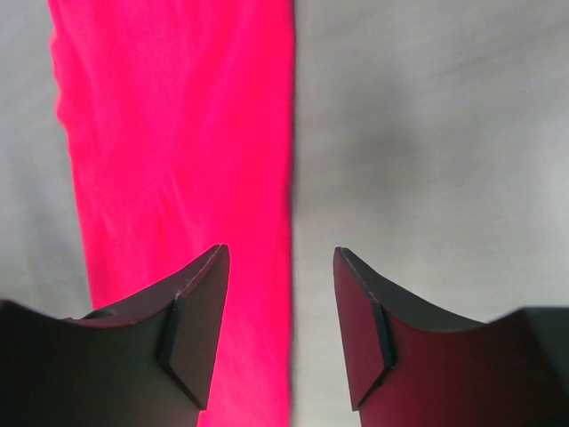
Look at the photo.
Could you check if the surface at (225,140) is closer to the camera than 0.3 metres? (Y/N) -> Y
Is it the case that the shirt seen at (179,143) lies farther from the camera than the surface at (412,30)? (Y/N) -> Y
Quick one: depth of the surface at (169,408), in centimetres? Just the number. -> 8.0
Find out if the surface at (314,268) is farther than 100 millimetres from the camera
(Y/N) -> Y
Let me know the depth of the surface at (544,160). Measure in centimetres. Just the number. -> 15.3
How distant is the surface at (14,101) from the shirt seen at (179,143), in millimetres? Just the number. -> 215
